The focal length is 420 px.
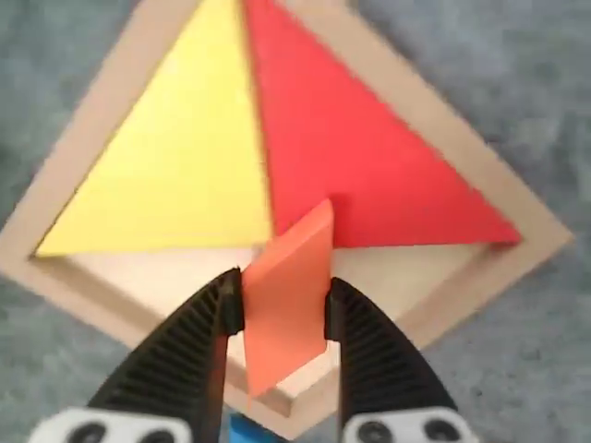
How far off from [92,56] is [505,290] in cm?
14.3

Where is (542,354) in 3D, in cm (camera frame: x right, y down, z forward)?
(9.2, 5.0, 15.3)

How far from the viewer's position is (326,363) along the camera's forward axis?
0.497 feet

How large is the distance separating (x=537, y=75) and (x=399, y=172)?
43 mm

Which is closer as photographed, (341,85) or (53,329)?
(341,85)

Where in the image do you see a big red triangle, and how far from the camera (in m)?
[351,157], 0.110 m

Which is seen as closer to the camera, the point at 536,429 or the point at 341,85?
the point at 341,85

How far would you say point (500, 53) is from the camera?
10.7 cm

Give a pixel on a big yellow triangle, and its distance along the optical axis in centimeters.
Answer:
[175,175], 11.3 centimeters

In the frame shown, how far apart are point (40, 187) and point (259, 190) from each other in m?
0.060

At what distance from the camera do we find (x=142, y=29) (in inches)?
3.88

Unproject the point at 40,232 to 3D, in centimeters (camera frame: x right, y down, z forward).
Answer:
(-7.2, 0.4, 12.1)

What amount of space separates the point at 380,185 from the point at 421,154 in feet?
0.042

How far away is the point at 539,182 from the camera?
4.84 inches

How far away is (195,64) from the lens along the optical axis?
0.100m

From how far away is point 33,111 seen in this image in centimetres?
11.6

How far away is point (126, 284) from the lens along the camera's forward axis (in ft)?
0.454

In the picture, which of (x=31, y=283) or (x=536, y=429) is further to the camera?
(x=536, y=429)

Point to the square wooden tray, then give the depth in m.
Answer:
(445,113), 0.106 m

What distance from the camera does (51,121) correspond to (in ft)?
0.384
